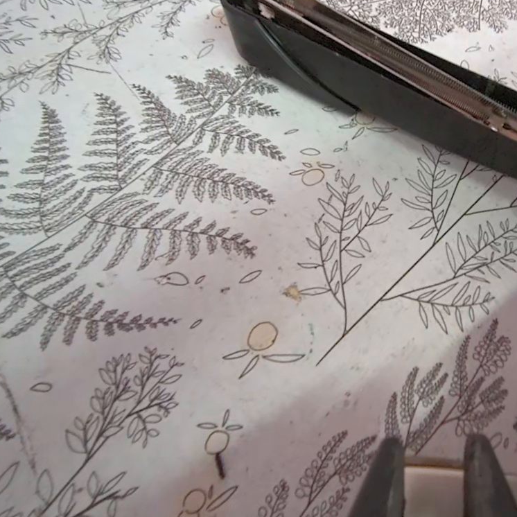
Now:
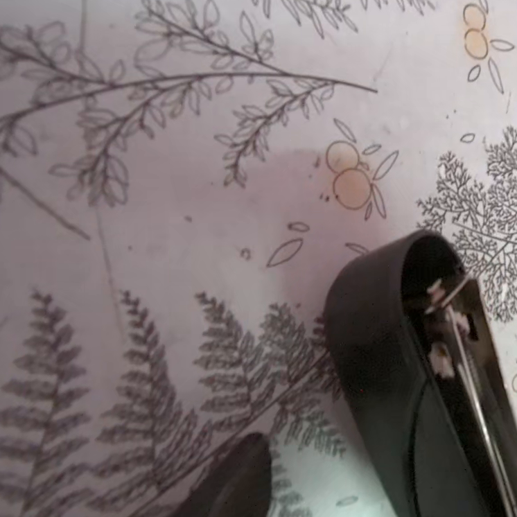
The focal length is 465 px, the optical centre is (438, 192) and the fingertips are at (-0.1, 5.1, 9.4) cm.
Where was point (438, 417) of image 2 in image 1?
[293, 39]
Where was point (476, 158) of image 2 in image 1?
out of view
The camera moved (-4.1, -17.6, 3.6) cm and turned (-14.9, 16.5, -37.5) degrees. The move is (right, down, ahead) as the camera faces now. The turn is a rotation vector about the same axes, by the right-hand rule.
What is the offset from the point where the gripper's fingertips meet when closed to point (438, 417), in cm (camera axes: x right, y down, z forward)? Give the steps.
In image 1: (293, 39)
Lens distortion: small
Corrected for the turn = (293, 39) rotated by (14.9, -16.5, 37.5) degrees = (312, -259)
Disparity in y = -259 - 417 = -676 px
Pixels from centre = -259 - 192 = -451 px
Depth = (focal length * move down - pixels from centre * move ahead) / disparity = (465 * (-17.6) - (-451) * 3.6) / (-676) = (-8184 - (-1623.6)) / (-676) = -6560.4 / (-676) = 9.7 cm
Right of the camera ~ 0.0 cm
Down from the camera ~ 4.4 cm
From the fingertips = (right, down, depth) - fingertips = (0.0, 4.4, 9.7) - (-0.1, 5.1, 9.4) = (0.1, -0.7, 0.3) cm
Is that point where the fingertips would close? maybe
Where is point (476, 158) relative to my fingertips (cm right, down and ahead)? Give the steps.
In image 1: out of view, so can't triangulate
Estimated depth ~ 14.1 cm
Right of the camera = (x - centre x) * depth / focal length = (476 - 438) * 14.1 / 465 = 1.2 cm
Down from the camera = (y - centre y) * depth / focal length = (158 - 192) * 14.1 / 465 = -1.0 cm
From the fingertips = (right, down, depth) - fingertips = (1.2, -1.0, 14.1) - (-0.1, 5.1, 9.4) = (1.3, -6.1, 4.7) cm
Is that point where the fingertips would close? no
